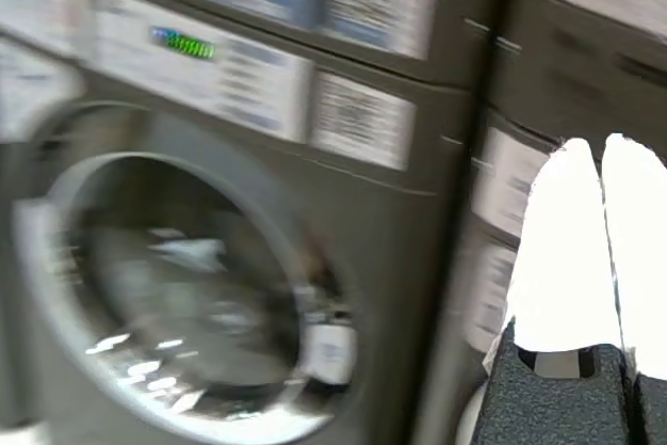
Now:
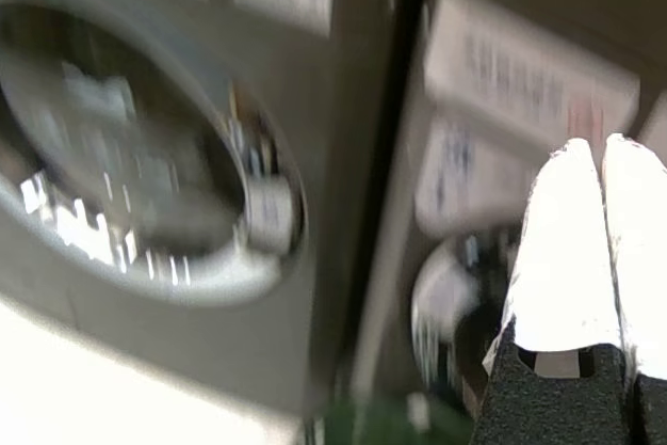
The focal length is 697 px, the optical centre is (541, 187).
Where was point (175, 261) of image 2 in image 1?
[229, 406]
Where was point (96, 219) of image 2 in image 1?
[162, 372]
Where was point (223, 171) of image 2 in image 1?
[285, 314]
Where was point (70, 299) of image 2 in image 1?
out of view
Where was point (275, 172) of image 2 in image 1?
[337, 313]
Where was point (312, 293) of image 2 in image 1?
[362, 441]
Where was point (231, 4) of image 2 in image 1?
[315, 163]
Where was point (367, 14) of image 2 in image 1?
[429, 165]
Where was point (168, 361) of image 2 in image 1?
out of view
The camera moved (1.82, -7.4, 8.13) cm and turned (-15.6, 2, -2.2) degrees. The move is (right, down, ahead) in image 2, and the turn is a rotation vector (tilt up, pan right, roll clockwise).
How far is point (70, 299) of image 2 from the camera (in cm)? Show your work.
Match in image 1: out of view, so can't triangulate
Depth by eye ≈ 115.0 cm
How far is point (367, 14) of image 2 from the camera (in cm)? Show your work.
Match in image 1: (429, 165)
Lens distortion: small
With the camera's turn undone = (429, 165) rotated by (15.6, -2, 2.2) degrees = (402, -37)
Disparity in y = -37 - 14 = -51 px
Pixels from centre = -37 - 187 = -224 px
Depth = (focal length · move down - pixels from centre · move ahead) / disparity = (697 · (-7.4) - (-224) · 8.13) / (-51) = (-5157.8 - (-1821.12)) / (-51) = -3336.68 / (-51) = 65.4 cm
